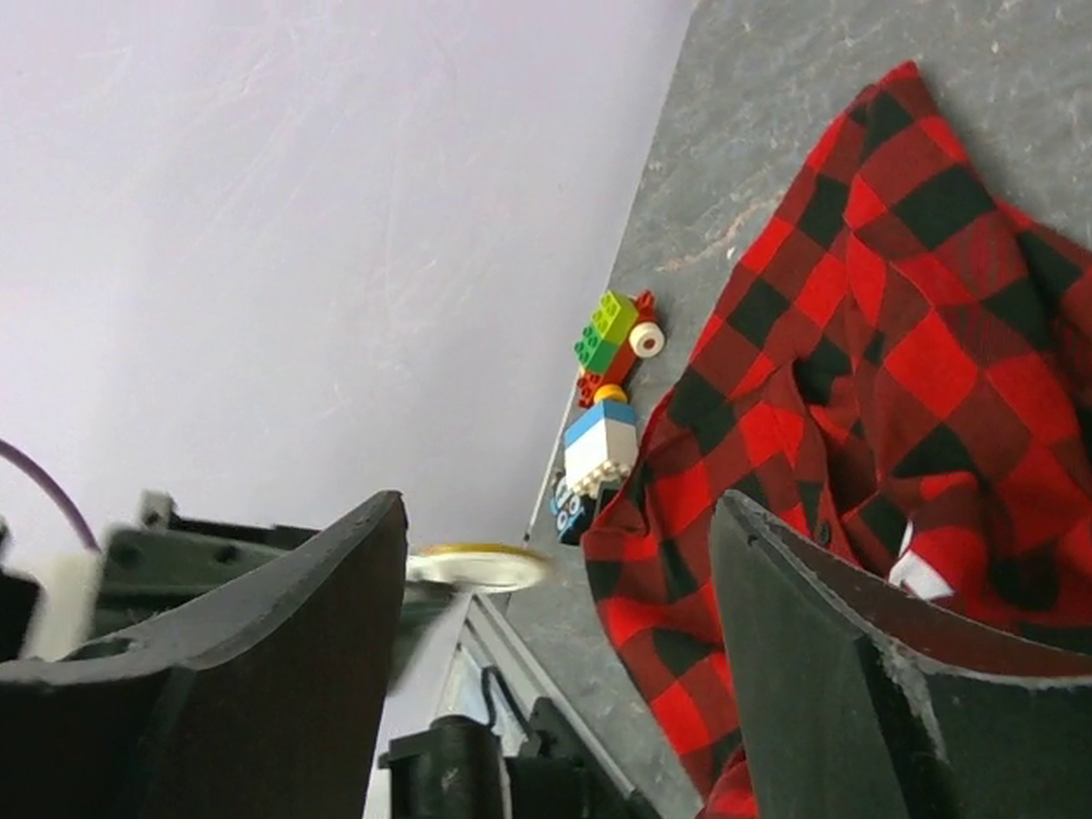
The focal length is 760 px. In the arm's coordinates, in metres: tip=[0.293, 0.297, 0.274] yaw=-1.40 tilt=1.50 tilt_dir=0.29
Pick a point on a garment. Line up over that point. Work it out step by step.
Garment: pixel (957, 396)
Spot straight below the gripper: (1081, 635)
Error right in the picture: about -0.033 m
Error up in the picture: about 0.120 m
Picture right, in the arm's axes = (cos(yaw), sin(yaw)) = (cos(-1.40), sin(-1.40)) = (0.170, -0.985)
Picture up, in the arm's axes = (-sin(yaw), cos(yaw)) = (0.985, 0.170)
Move = error right * picture right + error up * picture up = -0.033 * (0.170, -0.985) + 0.120 * (0.985, 0.170) = (0.113, 0.053) m
Goal = tip + move = (0.293, 0.297) + (0.113, 0.053) = (0.406, 0.350) m
Length of the move = sqrt(0.113^2 + 0.053^2) = 0.125 m
Lined up to begin with (within 0.02 m)? 0.125 >= 0.02, so no
